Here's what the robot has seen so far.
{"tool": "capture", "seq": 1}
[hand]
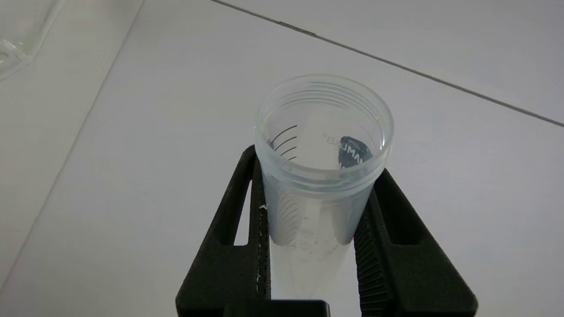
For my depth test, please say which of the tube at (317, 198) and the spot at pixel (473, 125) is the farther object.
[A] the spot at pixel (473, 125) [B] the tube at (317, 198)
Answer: A
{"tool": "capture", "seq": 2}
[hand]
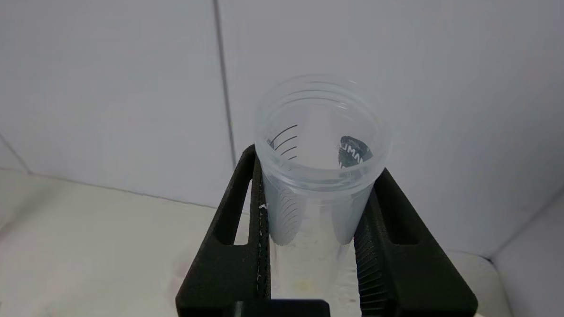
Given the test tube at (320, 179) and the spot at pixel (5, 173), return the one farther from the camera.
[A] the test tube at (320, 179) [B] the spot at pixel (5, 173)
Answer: B
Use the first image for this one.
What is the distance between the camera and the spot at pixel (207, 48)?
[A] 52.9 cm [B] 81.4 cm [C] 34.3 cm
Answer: C
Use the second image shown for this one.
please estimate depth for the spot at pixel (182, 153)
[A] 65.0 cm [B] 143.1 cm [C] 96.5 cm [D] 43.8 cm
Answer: D
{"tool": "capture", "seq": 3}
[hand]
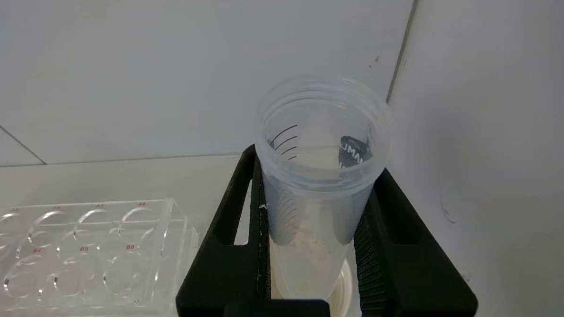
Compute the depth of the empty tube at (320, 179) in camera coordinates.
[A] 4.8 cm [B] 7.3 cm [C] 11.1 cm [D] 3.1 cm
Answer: C
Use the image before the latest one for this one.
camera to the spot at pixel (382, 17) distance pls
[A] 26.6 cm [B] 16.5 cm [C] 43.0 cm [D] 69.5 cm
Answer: A
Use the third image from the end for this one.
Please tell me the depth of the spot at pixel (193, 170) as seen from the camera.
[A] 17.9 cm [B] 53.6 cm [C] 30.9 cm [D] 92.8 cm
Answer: C
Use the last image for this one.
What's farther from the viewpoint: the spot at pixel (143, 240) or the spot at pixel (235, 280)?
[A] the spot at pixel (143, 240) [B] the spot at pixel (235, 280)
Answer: A
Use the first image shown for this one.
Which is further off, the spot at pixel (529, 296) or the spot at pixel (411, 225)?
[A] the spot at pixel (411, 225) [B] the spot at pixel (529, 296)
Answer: B
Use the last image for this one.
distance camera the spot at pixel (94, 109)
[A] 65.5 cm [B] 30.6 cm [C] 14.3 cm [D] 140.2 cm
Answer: B
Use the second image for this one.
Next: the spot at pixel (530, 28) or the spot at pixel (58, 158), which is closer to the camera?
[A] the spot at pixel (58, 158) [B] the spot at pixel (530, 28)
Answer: B
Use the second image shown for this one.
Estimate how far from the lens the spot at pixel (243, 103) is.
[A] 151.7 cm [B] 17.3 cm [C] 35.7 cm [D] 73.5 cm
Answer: C
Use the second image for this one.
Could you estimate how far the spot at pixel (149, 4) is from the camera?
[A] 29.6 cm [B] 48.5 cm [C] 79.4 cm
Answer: A
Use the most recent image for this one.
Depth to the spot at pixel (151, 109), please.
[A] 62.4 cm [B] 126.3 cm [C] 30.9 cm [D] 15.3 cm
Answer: C
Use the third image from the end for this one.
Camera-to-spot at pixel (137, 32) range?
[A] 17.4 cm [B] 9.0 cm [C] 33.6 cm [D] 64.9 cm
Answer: C
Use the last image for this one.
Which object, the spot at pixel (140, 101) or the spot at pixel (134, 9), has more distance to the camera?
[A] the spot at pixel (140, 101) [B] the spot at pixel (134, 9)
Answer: A
